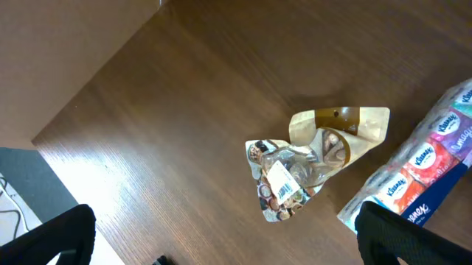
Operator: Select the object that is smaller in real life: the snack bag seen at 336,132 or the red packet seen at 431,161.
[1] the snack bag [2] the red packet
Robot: 2
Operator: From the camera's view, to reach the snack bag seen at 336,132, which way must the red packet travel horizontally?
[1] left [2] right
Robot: 1
